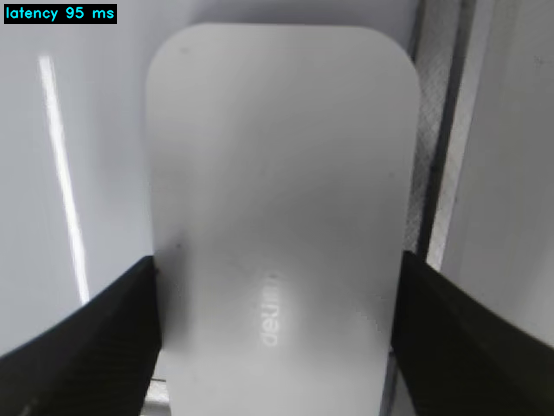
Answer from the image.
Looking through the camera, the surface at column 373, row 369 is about 4.4 inches away.
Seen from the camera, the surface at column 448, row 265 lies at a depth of 5.8 inches.
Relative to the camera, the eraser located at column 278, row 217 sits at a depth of 3.9 inches.
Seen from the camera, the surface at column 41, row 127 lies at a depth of 5.6 inches.
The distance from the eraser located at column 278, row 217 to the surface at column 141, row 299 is 1.5 inches.
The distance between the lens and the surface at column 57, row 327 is 3.2 inches.
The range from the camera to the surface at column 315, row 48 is 3.5 inches.
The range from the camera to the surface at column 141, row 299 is 3.9 inches.
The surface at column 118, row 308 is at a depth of 3.5 inches.
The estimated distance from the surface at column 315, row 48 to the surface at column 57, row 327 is 3.0 inches.
